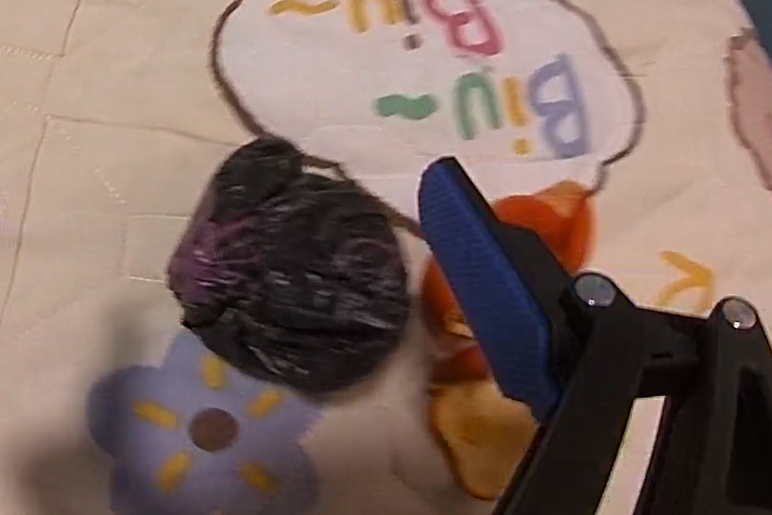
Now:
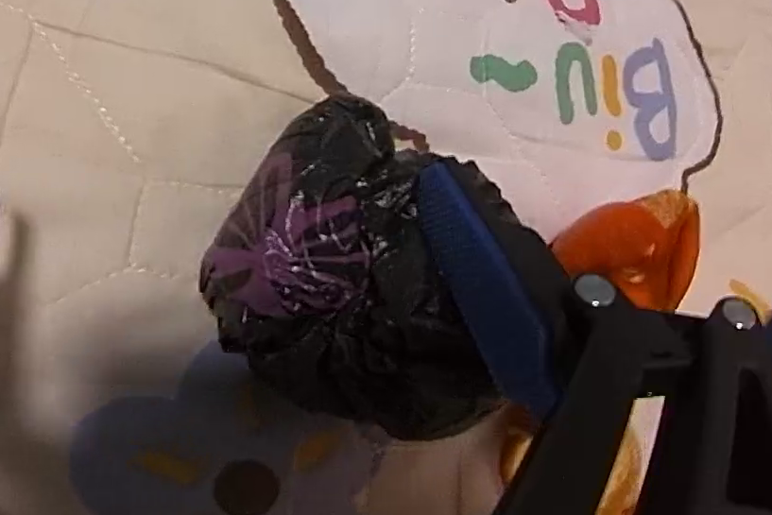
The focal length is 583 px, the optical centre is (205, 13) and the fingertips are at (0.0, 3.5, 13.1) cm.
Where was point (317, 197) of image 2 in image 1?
[228, 218]
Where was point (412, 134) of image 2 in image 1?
[329, 164]
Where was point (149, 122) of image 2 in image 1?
[128, 175]
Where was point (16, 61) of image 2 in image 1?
[36, 143]
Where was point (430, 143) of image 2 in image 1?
[345, 169]
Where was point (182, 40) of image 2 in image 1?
[149, 115]
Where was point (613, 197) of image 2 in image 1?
[512, 194]
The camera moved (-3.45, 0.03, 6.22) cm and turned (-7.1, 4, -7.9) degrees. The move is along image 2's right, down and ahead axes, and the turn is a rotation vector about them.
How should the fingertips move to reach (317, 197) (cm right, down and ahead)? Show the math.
Same point in image 1: (228, 218)
Lens distortion: small
With the camera's turn undone = (228, 218) rotated by (7.1, -4, 7.9) degrees = (165, 139)
Shift in x = 165 - 317 = -152 px
Pixels from centre = 165 - 205 = -40 px
Depth = (focal length · move right - pixels from centre · move ahead) / shift = (583 · (-3.45) - (-40) · 6.22) / (-152) = (-2011.35 - (-248.8)) / (-152) = -1762.55 / (-152) = 11.6 cm
Right of the camera ≈ 2.4 cm
Down from the camera ≈ 3.9 cm
From the fingertips = (right, down, depth) - fingertips = (2.4, 3.9, 11.6) - (0.0, 3.5, 13.1) = (2.4, 0.4, -1.5) cm
Would closing now pinch that exact spot? maybe
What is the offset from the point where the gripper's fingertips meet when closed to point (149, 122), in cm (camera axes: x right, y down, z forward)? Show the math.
Same point in image 1: (128, 175)
Lens distortion: small
With the camera's turn undone = (128, 175) rotated by (7.1, -4, 7.9) degrees = (72, 87)
Shift in x = 72 - 149 = -77 px
Pixels from centre = 72 - 205 = -133 px
Depth = (focal length · move right - pixels from centre · move ahead) / shift = (583 · (-3.45) - (-133) · 6.22) / (-77) = (-2011.35 - (-827.26)) / (-77) = -1184.09 / (-77) = 15.4 cm
Right of the camera = (x - centre x) · depth / focal length = (149 - 205) · 15.4 / 583 = -1.5 cm
Down from the camera = (y - centre y) · depth / focal length = (122 - 13) · 15.4 / 583 = 2.9 cm
From the fingertips = (right, down, depth) - fingertips = (-1.5, 2.9, 15.4) - (0.0, 3.5, 13.1) = (-1.5, -0.6, 2.3) cm
Would closing now pinch that exact spot? no
